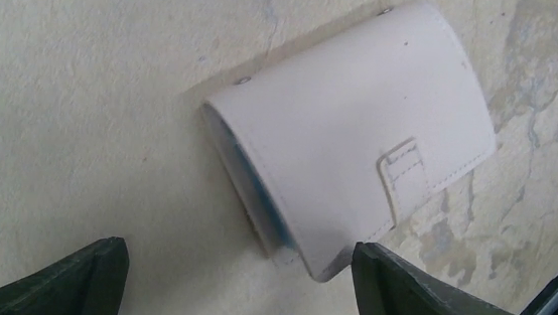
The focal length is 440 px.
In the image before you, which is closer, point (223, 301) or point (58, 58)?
point (58, 58)

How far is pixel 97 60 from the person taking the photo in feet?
0.47

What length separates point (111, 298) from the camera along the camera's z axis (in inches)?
5.12

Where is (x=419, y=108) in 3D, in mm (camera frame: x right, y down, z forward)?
(54, -19, 171)

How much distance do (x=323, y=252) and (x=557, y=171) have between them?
0.20 meters

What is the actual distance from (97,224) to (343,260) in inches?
3.43

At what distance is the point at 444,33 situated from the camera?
180 millimetres

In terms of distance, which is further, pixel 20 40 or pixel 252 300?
pixel 252 300

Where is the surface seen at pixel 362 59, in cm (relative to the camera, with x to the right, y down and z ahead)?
(3.1, -3.6, 16.6)

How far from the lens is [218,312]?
0.17m

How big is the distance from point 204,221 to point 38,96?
7.2 centimetres

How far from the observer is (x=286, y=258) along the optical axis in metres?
0.18

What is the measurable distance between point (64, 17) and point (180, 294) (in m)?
0.10

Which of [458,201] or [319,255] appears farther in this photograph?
[458,201]

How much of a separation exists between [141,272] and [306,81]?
0.300 ft

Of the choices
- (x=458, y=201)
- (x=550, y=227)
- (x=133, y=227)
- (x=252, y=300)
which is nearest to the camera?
(x=133, y=227)

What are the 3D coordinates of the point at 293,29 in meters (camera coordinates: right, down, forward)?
(0.006, -0.051, 0.177)

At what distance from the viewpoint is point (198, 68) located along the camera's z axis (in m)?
0.16

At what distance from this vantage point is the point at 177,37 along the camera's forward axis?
0.508 ft

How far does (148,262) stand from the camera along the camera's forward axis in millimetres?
156

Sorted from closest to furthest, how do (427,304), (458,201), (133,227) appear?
(427,304), (133,227), (458,201)

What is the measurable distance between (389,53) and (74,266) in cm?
13.2

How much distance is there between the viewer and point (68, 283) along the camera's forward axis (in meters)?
0.10
